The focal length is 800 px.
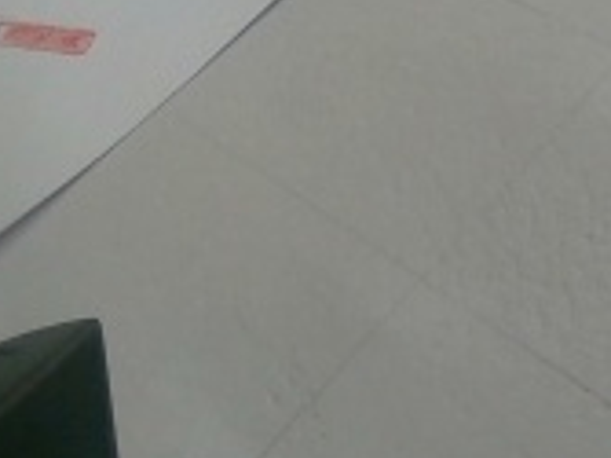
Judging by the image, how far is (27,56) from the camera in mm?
271

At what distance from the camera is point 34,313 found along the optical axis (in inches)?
8.52

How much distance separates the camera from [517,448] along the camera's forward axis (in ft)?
0.548

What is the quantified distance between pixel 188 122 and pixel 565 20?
0.376 feet

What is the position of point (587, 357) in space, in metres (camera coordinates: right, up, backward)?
(0.065, -0.029, -0.174)

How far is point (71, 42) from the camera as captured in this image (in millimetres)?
270

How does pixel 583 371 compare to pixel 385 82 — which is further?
pixel 385 82

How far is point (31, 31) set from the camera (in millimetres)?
277

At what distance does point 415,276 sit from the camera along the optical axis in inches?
7.73

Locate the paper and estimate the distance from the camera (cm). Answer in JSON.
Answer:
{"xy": [1, 97], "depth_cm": 26.2}

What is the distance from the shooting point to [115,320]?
8.26 inches

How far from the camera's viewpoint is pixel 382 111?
228 mm

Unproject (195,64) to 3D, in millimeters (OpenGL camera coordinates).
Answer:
(-32, 49, -254)

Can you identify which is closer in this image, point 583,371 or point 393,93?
point 583,371

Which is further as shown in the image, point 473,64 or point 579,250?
point 473,64

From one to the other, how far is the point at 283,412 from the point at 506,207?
0.077 meters

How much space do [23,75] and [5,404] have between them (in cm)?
20.8

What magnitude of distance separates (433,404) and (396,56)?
0.359 feet
